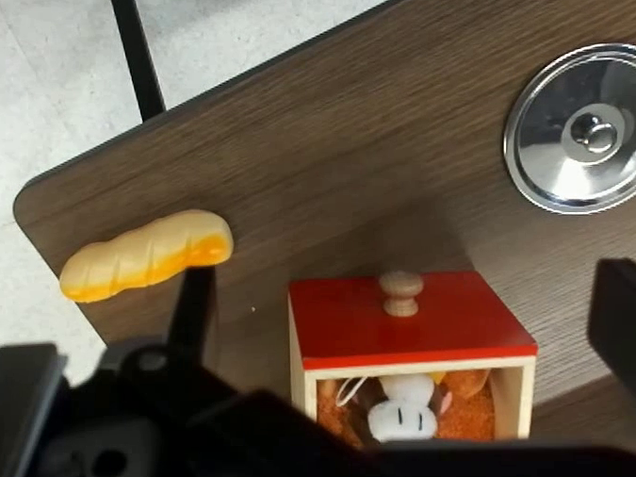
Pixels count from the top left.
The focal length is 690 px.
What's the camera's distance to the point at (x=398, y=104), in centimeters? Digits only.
38.3
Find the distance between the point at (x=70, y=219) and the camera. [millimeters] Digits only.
396
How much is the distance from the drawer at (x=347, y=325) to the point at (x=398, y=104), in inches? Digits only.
4.9
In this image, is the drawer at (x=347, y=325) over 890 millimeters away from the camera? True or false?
False
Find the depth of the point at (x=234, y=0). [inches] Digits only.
40.7
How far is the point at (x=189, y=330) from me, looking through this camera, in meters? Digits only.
0.125
